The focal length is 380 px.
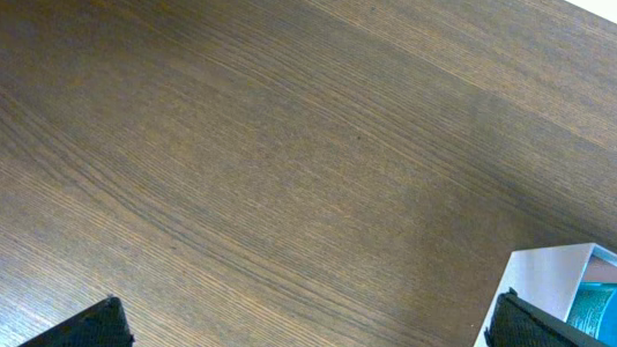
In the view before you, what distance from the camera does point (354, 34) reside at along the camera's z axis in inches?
15.23

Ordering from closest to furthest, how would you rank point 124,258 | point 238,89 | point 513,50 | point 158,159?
point 124,258
point 158,159
point 238,89
point 513,50

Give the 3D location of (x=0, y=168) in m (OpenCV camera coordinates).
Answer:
(-0.272, -0.005, 0.332)

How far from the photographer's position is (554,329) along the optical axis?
7.1 centimetres

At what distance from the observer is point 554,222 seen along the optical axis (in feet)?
1.117

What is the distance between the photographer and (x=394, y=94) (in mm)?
370

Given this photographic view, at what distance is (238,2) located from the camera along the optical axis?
391 millimetres

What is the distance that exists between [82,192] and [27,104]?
0.104 meters

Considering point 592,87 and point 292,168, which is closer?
point 292,168

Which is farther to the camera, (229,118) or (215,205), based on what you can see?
(229,118)

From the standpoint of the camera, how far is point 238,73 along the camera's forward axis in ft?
1.209

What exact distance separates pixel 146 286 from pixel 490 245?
30.1cm

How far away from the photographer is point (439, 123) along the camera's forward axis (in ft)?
1.191

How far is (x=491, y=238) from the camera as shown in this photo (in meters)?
0.334

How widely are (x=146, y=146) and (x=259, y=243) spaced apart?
0.449 feet

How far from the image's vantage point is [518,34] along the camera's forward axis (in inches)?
15.55

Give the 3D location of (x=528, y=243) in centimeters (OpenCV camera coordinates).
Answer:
(20.0, 6.4, 33.4)

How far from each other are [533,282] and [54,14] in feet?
1.628

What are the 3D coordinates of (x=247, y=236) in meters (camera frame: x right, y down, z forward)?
(-0.052, 0.055, 0.325)

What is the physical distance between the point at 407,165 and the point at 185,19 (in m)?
0.264

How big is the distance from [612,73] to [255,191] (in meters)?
0.388

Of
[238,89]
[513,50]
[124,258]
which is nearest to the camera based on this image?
[124,258]

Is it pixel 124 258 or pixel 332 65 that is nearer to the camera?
pixel 124 258
